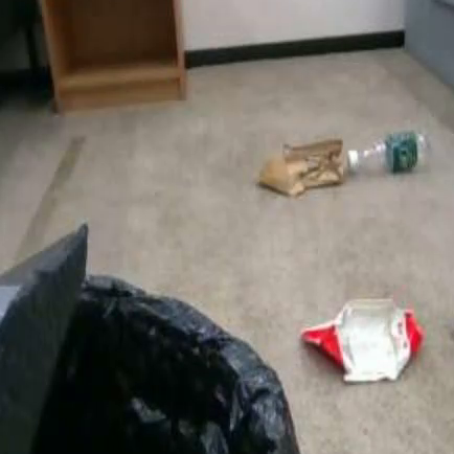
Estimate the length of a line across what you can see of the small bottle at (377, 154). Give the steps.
Real span ≈ 16.8 cm
Edge pixels: (348, 157), (426, 150)
Span in pixels = √((426 − 348)² + (157 − 150)²) = 78 px
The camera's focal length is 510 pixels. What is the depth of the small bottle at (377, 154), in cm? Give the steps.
Depth = focal length × real span ÷ span in pixels = 510 × 16.8 ÷ 78 = 109.8 cm
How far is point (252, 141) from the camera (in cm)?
130.6
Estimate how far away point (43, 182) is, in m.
1.184
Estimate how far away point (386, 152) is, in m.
1.110
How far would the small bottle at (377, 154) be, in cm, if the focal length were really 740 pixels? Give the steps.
Depth = focal length × real span ÷ span in pixels = 740 × 16.8 ÷ 78 = 159.4 cm
